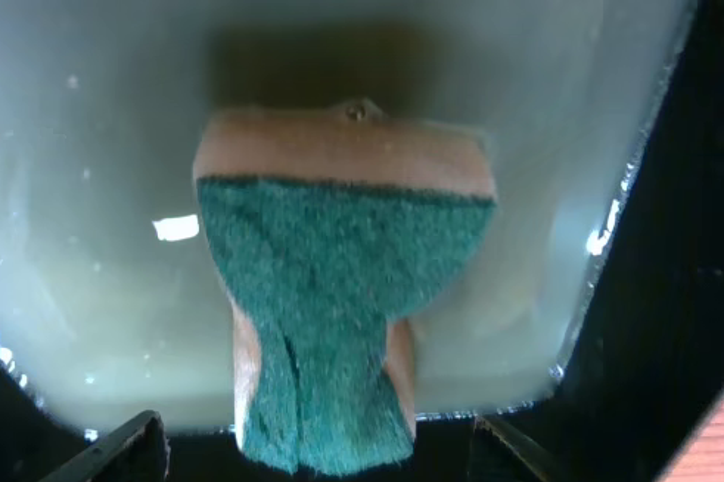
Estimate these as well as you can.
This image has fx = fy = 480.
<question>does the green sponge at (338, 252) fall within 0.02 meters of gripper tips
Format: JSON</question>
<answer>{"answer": false}</answer>
